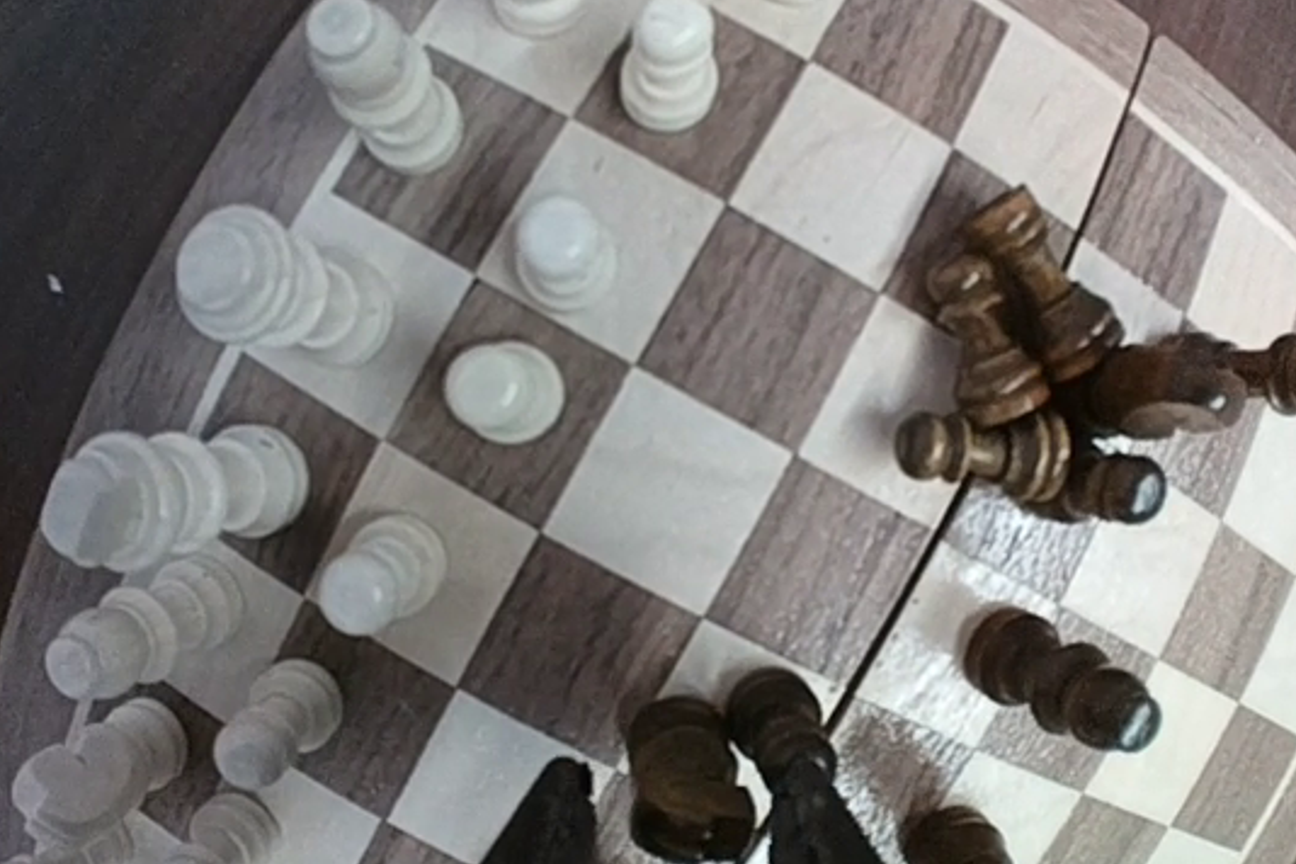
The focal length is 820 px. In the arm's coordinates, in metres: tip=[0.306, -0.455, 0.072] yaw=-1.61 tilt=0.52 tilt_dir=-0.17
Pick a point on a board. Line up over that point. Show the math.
Board: at (714, 520)
Spot straight below the gripper: (683, 793)
Error right in the picture ~ 0.007 m
Error up in the picture ~ 0.032 m
Picture right, in the arm's axes = (cos(yaw), sin(yaw)) = (cos(-1.61), sin(-1.61)) = (-0.039, -0.999)
Picture up, in the arm's axes = (-sin(yaw), cos(yaw)) = (0.999, -0.039)
Move = error right * picture right + error up * picture up = 0.007 * (-0.039, -0.999) + 0.032 * (0.999, -0.039) = (0.032, -0.008) m
Goal = tip + move = (0.306, -0.455) + (0.032, -0.008) = (0.338, -0.463) m
Distance to move = sqrt(0.032**2 + (-0.008)**2) = 0.033 m
Lined up to begin with (within 0.02 m)? 0.033 >= 0.02, so no
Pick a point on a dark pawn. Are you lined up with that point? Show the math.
Dark pawn: at (1071, 688)
Spot straight below the gripper: (683, 793)
Error right in the picture ~ 0.056 m
Error up in the picture ~ 0.009 m
Picture right, in the arm's axes = (cos(yaw), sin(yaw)) = (cos(-1.61), sin(-1.61)) = (-0.039, -0.999)
Picture up, in the arm's axes = (-sin(yaw), cos(yaw)) = (0.999, -0.039)
Move = error right * picture right + error up * picture up = 0.056 * (-0.039, -0.999) + 0.009 * (0.999, -0.039) = (0.007, -0.056) m
Goal = tip + move = (0.306, -0.455) + (0.007, -0.056) = (0.313, -0.511) m
Distance to move = sqrt(0.007**2 + (-0.056)**2) = 0.056 m
Lined up (within 0.02 m)? 0.056 >= 0.02, so no
